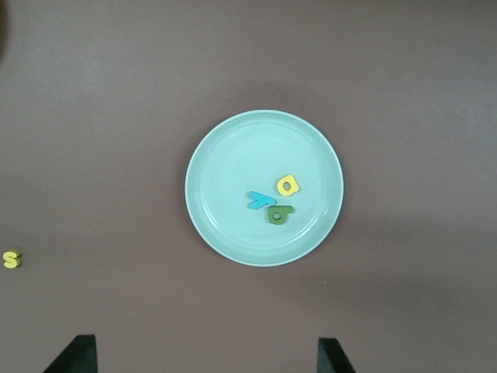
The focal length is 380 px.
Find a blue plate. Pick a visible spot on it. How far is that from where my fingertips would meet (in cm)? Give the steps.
Where the fingertips would meet: pixel (210, 346), depth ≈ 16.4 cm
Blue plate: pixel (259, 146), depth ≈ 48.1 cm
Forward = object depth - fingertip depth = 48.1 - 16.4 = 31.7 cm
Right of the fingertips ≈ 4.2 cm
Down from the fingertips ≈ -13.9 cm
Distance = √(forward² + right² + down²) = √(31.7² + 4.2² + (-13.9)²) = 34.9 cm
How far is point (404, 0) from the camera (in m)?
0.448
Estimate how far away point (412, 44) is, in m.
0.457
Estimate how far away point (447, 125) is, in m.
0.471
